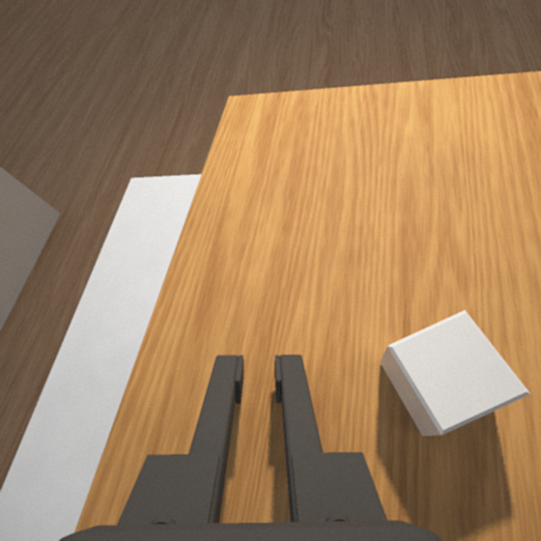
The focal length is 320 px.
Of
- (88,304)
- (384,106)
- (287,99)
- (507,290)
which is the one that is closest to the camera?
(507,290)

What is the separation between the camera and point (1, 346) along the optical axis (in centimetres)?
120.7

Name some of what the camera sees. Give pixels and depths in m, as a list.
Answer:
- cube (450, 375): 0.114 m

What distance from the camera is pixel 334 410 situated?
0.482ft

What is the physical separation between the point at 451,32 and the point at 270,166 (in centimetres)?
184.8

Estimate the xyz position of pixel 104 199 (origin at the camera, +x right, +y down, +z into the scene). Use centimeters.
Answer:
(-76.3, -32.7, 146.5)

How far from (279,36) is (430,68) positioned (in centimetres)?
86.2

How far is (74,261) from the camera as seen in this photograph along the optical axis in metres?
1.33

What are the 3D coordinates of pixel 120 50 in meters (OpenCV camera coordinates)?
(-0.993, -1.453, 2.104)

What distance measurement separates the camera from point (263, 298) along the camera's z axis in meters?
0.18

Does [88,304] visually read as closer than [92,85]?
Yes

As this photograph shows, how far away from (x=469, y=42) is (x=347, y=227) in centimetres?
181.4

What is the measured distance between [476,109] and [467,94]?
17 mm

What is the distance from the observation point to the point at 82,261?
1319mm

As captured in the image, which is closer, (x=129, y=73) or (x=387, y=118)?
(x=387, y=118)

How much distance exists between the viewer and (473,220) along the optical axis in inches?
6.89

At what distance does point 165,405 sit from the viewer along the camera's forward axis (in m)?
0.16

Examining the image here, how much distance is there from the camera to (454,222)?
17.7 cm
